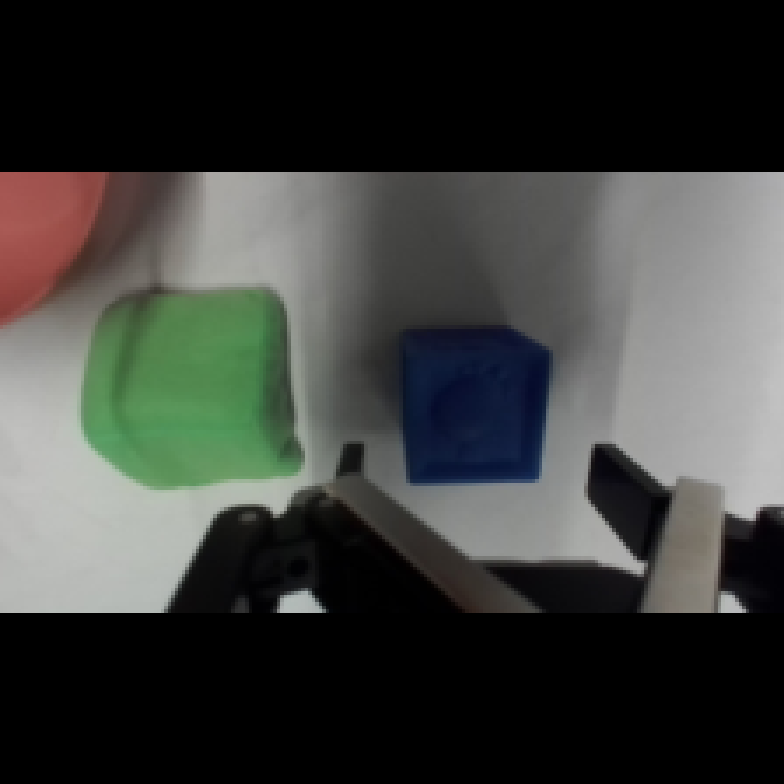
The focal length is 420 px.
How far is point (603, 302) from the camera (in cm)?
20.3
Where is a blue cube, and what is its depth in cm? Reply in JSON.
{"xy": [474, 404], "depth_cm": 15.9}
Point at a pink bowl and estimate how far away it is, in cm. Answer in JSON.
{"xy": [43, 236], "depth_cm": 18.8}
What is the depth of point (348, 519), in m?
0.10
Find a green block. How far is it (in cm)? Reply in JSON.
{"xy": [190, 386], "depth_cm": 16.9}
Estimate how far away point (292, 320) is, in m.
0.20
